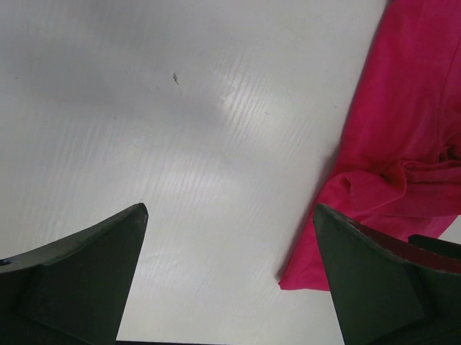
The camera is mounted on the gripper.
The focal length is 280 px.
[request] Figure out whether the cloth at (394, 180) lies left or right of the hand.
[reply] right
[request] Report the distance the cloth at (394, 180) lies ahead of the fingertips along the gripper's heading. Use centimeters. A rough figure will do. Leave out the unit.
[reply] 7
